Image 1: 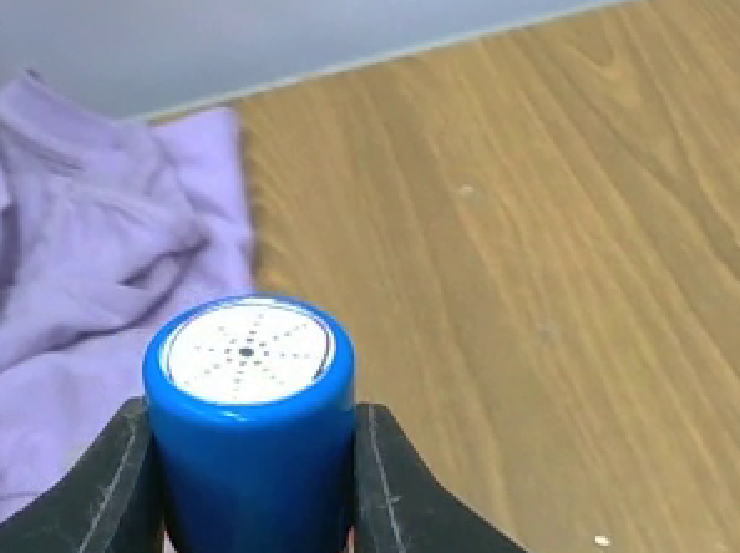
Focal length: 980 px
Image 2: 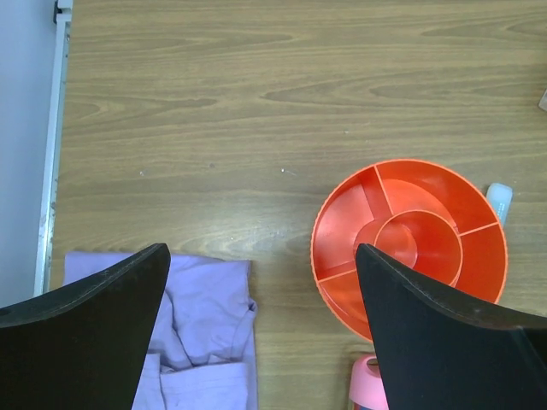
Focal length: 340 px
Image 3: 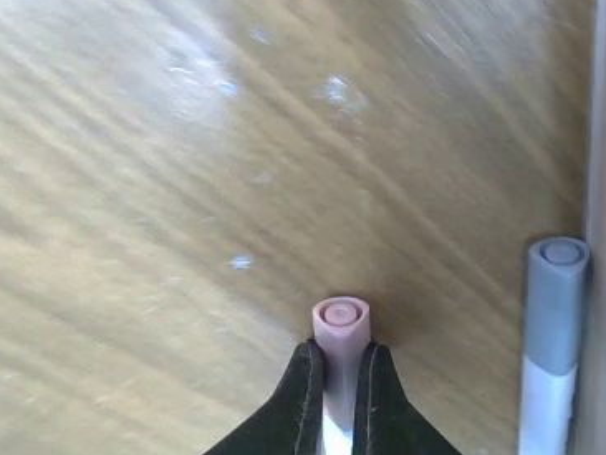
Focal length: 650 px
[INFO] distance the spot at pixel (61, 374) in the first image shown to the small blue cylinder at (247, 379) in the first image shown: 22 centimetres.
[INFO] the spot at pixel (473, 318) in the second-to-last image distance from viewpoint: 7 centimetres.
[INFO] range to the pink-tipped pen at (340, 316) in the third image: 14 centimetres.
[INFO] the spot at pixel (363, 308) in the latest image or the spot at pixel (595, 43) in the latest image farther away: The spot at pixel (363, 308) in the latest image.
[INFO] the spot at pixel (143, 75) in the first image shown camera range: 50 centimetres.
